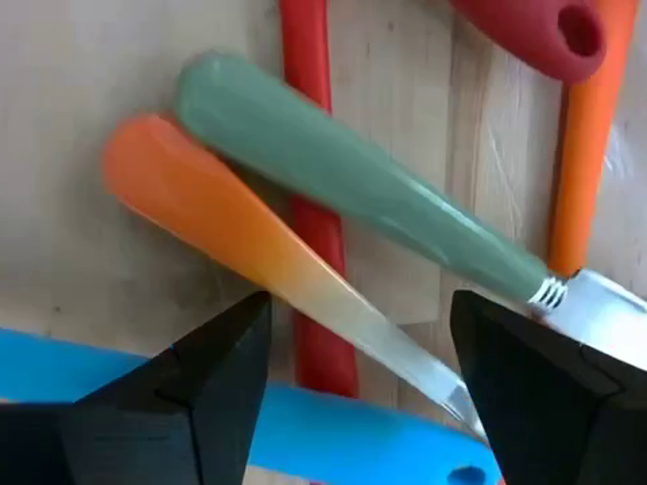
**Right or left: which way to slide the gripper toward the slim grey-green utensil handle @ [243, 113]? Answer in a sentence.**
The slim grey-green utensil handle @ [243, 113] is positioned to the gripper's left.

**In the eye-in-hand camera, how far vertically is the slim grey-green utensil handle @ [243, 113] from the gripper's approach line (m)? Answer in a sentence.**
In the eye-in-hand camera, the up/down gap between the gripper's aim and the slim grey-green utensil handle @ [243, 113] is 0.048 metres up.

